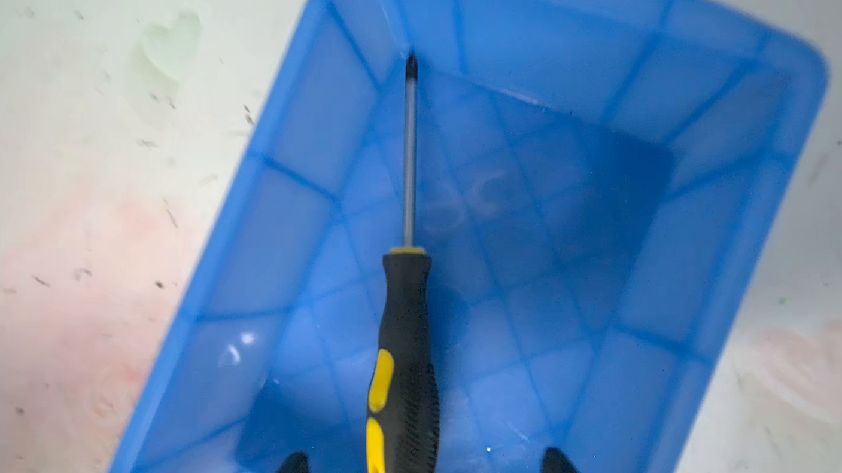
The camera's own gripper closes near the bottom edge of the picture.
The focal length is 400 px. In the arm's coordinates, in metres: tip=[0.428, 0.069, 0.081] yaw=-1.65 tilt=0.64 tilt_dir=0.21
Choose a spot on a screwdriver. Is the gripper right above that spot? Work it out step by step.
Screwdriver: pixel (403, 427)
Going straight down, the gripper lands at: (439, 417)
Gap right in the image ≈ -0.011 m
Gap up in the image ≈ -0.002 m
Image right, in the arm's axes = (cos(yaw), sin(yaw)) = (cos(-1.65), sin(-1.65)) = (-0.079, -0.997)
Image up, in the arm's axes = (-sin(yaw), cos(yaw)) = (0.997, -0.079)
Move = gap right × image right + gap up × image up = -0.011 × (-0.079, -0.997) + (-0.002) × (0.997, -0.079) = (-0.001, 0.011) m
New position = tip + move = (0.428, 0.069) + (-0.001, 0.011) = (0.427, 0.080) m
Length of the move = √((-0.001)² + 0.011²) = 0.011 m
Lined up (within 0.02 m)? 0.011 < 0.02, so yes
